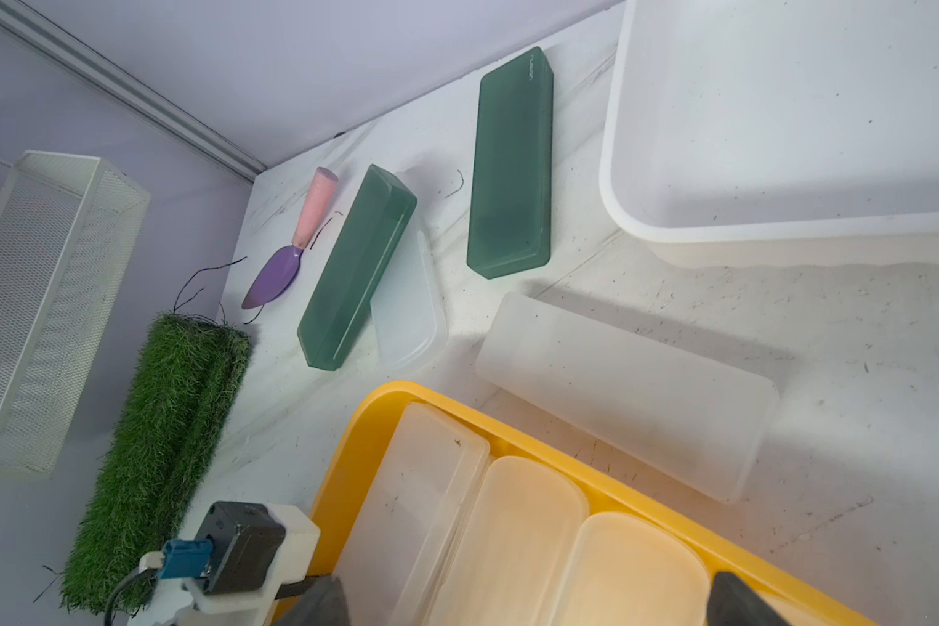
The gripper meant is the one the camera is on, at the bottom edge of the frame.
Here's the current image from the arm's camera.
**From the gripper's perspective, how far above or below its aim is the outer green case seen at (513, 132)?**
3.7in up

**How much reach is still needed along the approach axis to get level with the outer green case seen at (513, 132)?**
about 13.7in

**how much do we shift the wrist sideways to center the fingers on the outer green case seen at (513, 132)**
0.4in left

